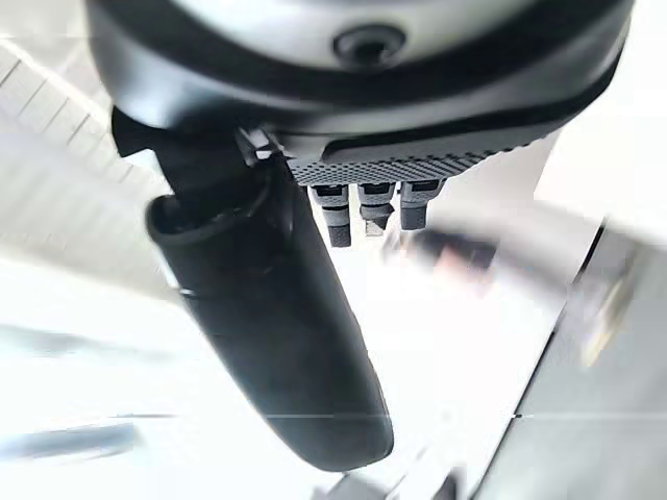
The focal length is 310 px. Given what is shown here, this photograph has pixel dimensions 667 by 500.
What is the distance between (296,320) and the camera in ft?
0.25

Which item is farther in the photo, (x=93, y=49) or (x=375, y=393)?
(x=375, y=393)

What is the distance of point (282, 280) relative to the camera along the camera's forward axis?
0.07m

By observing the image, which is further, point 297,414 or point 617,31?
point 297,414

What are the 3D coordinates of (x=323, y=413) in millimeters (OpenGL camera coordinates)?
(-2, -46, -94)

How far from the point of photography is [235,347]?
0.255 feet

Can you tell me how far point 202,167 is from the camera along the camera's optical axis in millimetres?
57

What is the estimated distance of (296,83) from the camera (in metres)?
0.05

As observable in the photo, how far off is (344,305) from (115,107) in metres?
0.07

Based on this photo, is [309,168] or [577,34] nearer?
[577,34]

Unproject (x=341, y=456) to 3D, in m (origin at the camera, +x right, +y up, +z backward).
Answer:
(0.003, -0.066, -0.105)

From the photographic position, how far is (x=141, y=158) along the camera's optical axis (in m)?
0.06

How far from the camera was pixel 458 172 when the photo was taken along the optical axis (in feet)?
0.29

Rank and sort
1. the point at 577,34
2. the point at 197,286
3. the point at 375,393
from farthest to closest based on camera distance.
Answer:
the point at 375,393, the point at 197,286, the point at 577,34

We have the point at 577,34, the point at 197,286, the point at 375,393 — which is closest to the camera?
the point at 577,34

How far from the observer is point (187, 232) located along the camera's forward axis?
2.46 inches

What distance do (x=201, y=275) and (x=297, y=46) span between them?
4.6 cm

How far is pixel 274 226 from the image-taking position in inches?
2.54

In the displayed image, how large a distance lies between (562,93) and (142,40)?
6.6 cm

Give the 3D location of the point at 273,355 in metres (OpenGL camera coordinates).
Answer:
(-0.015, -0.024, -0.080)

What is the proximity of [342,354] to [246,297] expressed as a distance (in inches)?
1.34
